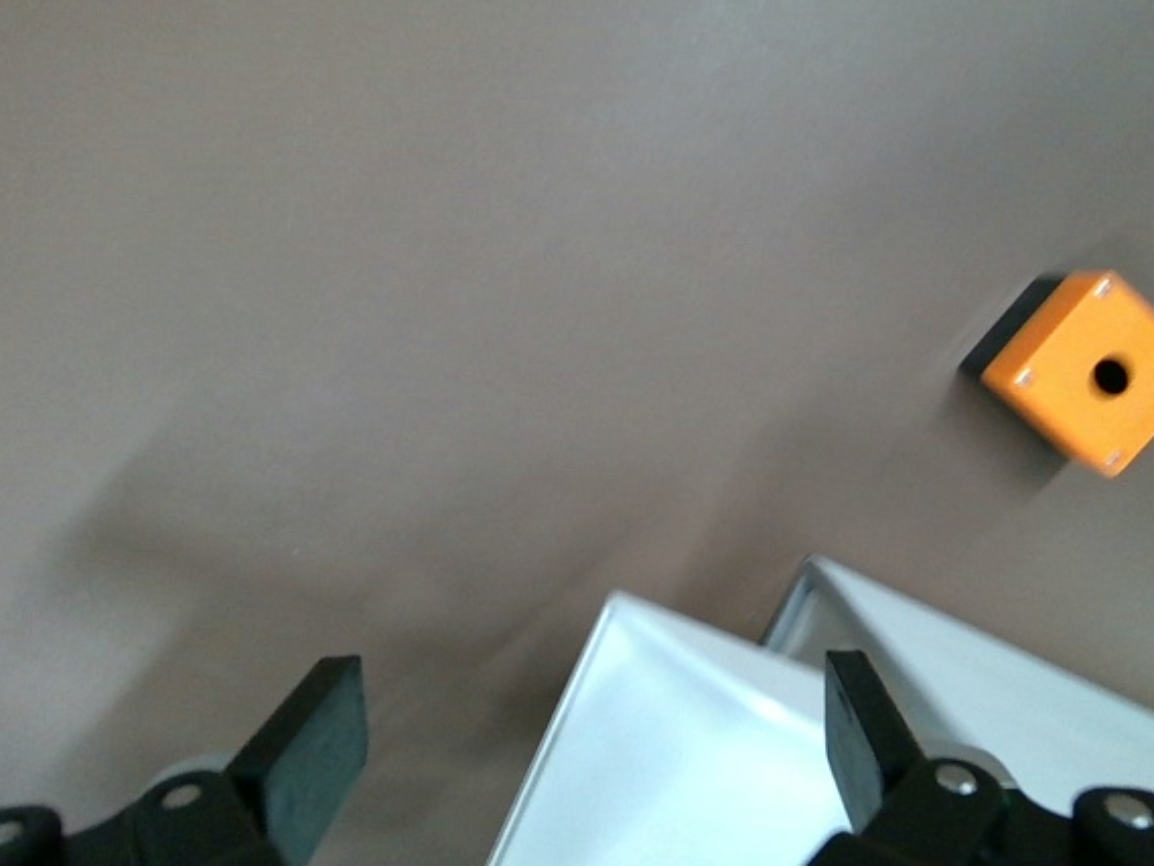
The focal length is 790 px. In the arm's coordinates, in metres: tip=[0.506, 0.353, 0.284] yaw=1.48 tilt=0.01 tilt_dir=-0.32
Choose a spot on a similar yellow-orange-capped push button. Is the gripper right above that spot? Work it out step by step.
Similar yellow-orange-capped push button: pixel (1084, 359)
Spot straight below the gripper: (623, 421)
Offset right in the image ≈ 0.233 m
Offset up in the image ≈ 0.037 m
Image right, in the arm's axes = (cos(yaw), sin(yaw)) = (cos(1.48), sin(1.48)) = (0.091, 0.996)
Image up, in the arm's axes = (-sin(yaw), cos(yaw)) = (-0.996, 0.091)
Move = offset right × image right + offset up × image up = 0.233 × (0.091, 0.996) + 0.037 × (-0.996, 0.091) = (-0.016, 0.235) m
Target = tip + move = (0.506, 0.353) + (-0.016, 0.235) = (0.490, 0.588) m
Distance to move = √((-0.016)² + 0.235²) = 0.236 m
Lined up (within 0.02 m)? 0.236 ≥ 0.02, so no
